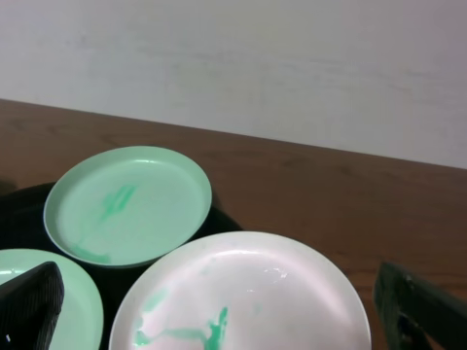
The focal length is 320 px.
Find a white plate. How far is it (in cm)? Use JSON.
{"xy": [245, 291], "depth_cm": 27.8}
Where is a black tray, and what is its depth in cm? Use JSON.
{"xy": [0, 225], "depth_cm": 34.7}
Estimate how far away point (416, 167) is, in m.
0.540
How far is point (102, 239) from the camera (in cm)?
32.8
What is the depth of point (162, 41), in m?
0.572
